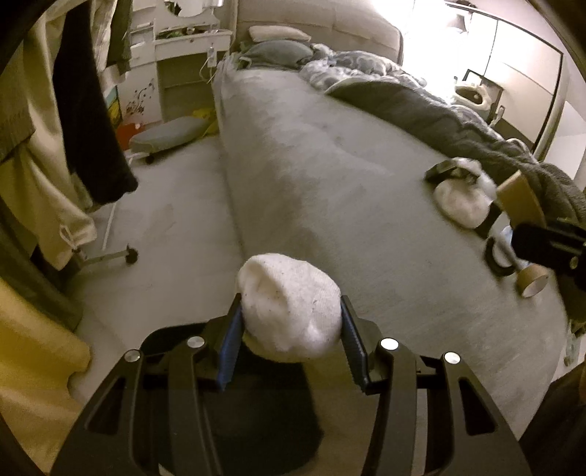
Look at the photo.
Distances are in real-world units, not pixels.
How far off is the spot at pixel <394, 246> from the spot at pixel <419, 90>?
Around 145.1 cm, point to point.
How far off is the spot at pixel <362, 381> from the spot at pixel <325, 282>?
Around 5.5 cm, point to point.
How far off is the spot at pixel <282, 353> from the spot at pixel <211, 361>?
Around 3.3 cm, point to point.
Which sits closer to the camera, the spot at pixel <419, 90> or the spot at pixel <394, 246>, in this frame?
Pretty sure it's the spot at pixel <394, 246>.
